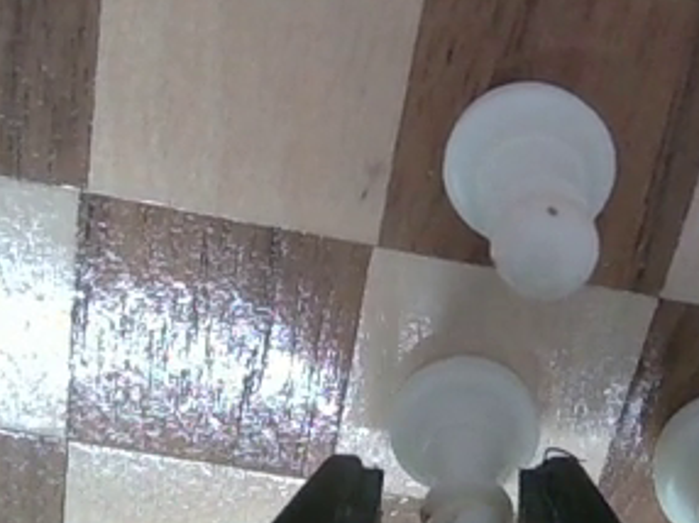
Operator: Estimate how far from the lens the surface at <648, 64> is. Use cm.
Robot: 8.6 centimetres.
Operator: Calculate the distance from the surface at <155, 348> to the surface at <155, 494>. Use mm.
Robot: 20 millimetres.
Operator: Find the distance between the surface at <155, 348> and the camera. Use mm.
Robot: 106 millimetres.
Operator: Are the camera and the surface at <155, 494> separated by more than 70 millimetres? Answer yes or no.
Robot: Yes.
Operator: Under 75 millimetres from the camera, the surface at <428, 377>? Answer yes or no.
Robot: No.
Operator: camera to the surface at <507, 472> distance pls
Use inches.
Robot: 3.9 inches.
